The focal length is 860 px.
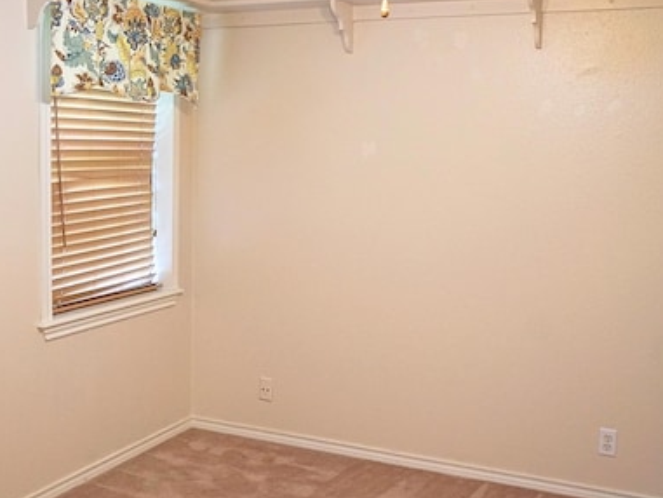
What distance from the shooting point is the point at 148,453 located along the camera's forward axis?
403 centimetres

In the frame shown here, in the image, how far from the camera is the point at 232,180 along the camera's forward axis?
4229 millimetres

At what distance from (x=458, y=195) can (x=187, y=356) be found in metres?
1.61

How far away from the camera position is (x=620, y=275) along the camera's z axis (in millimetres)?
3592

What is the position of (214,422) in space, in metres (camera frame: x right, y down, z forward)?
(-0.60, 0.89, 4.40)

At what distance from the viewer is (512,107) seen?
3685 millimetres

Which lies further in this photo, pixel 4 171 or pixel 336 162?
pixel 336 162

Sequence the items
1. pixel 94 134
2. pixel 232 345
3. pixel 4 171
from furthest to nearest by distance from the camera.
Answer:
pixel 232 345 > pixel 94 134 > pixel 4 171

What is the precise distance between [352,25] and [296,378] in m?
1.70

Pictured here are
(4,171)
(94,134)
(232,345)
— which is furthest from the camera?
(232,345)

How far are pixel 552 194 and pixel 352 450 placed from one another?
152 centimetres

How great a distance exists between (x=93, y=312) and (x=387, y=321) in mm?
1334

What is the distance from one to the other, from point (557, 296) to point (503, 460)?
0.77m

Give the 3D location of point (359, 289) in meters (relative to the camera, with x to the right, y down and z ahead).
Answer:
(0.13, 0.19, 4.04)

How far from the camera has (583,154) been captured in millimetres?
3597

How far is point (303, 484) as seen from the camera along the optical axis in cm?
373

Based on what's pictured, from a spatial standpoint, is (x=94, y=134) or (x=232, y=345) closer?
(x=94, y=134)

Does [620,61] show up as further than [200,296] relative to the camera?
No

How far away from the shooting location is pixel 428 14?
377cm

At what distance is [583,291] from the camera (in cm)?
366

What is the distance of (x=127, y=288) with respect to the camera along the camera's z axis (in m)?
4.02

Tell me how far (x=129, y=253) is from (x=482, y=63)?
182 centimetres

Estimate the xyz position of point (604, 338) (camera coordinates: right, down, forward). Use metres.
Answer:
(1.13, 0.37, 3.64)
